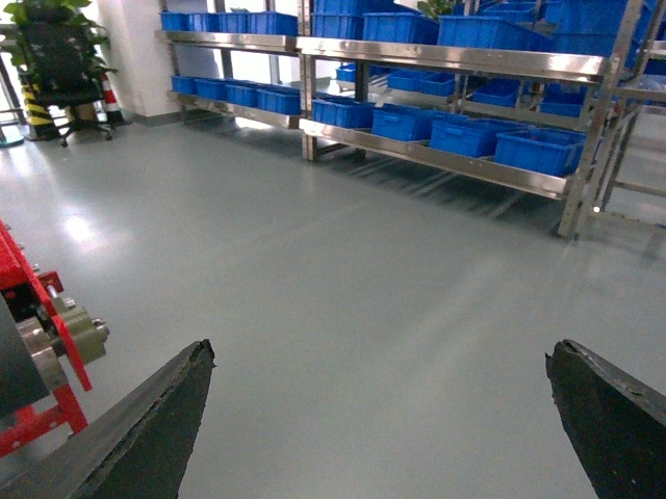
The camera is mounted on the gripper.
Prompt: Using depth, how far is pixel (454, 35) from pixel (574, 401) in cm? Reply in plain English.
Response: roughly 247.3 centimeters

Prompt: Using depth, how far is pixel (80, 368) from pixel (57, 281) in cm? Reply in plain English.
Response: roughly 22.0 centimeters

Prompt: Using depth, how far is pixel (565, 213) from pixel (302, 41) in cm? Reply in plain English.
Response: roughly 199.5 centimeters

Prompt: Give me the range from the camera to pixel (80, 368). Measure in cm. Reply in plain English.
Response: It's roughly 46.6 centimeters from the lens.

Prompt: What's the range from the camera to pixel (454, 35) in cm? Reply in plain English.
Response: I'd estimate 217.6 centimeters.

Prompt: Which is closer: pixel (574, 401), pixel (302, 41)? Reply in plain English.
Response: Closer: pixel (574, 401)

Prompt: Now determine: pixel (565, 213) or pixel (57, 281), which is farther from the camera? Reply in plain English.
Response: Pixel (565, 213) is farther.

